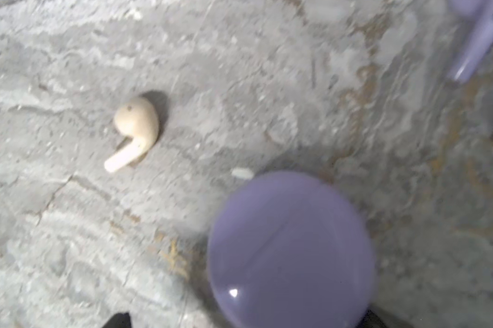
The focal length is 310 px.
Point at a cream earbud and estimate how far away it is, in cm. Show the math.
Pixel: (133, 130)
Edges: (128, 164), (142, 96)
Span in pixels = sqrt((142 - 128)**2 + (164 - 96)**2) = 69 px
Real span ~ 2.6 cm
Distance = focal length * real span / span in pixels = 310 * 2.6 / 69 = 11.7 cm
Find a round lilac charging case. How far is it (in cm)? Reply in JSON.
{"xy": [292, 262], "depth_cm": 8.7}
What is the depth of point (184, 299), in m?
0.118
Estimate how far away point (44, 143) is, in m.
0.143
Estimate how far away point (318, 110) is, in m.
0.107
